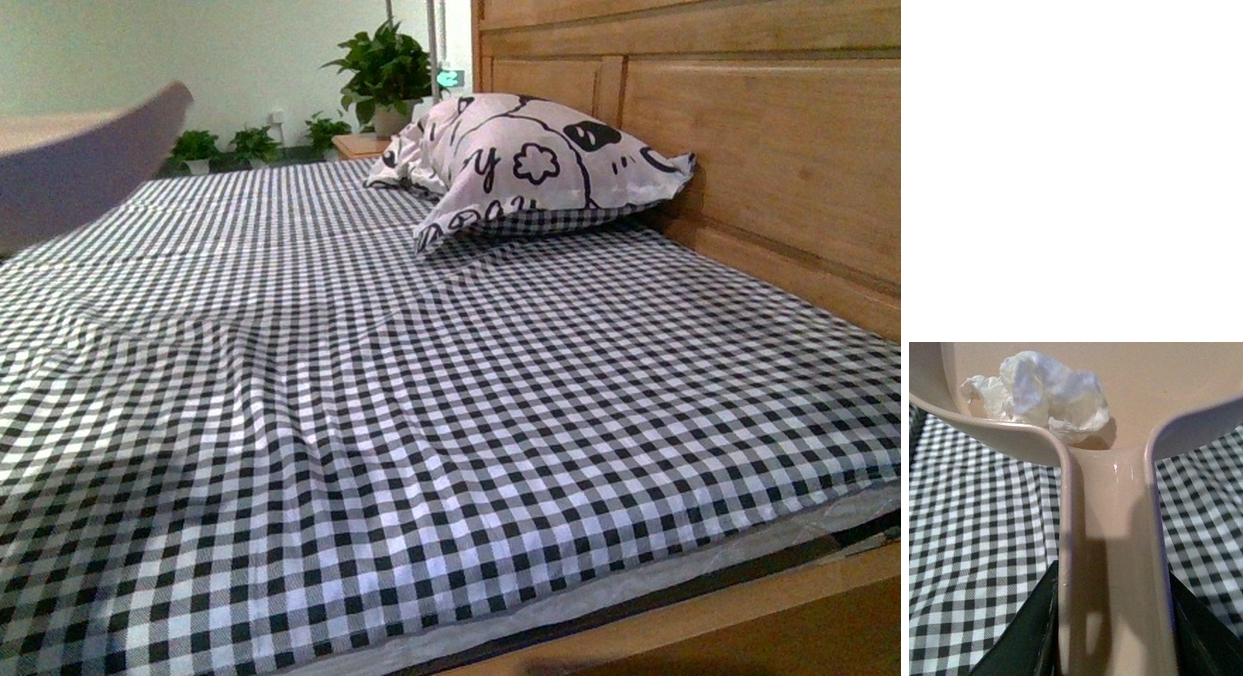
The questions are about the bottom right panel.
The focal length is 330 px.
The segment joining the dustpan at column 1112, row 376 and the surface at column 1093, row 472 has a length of 8.6 cm.
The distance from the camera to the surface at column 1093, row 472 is 11.1 cm.
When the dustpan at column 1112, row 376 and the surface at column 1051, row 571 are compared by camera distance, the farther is the dustpan at column 1112, row 376.
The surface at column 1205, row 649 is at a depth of 7.0 cm.
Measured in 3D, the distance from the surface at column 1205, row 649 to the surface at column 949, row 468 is 48.3 cm.
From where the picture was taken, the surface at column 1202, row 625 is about 7.7 cm away.
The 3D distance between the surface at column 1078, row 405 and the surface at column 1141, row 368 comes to 4.8 cm.
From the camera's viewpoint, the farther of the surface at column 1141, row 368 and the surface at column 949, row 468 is the surface at column 949, row 468.
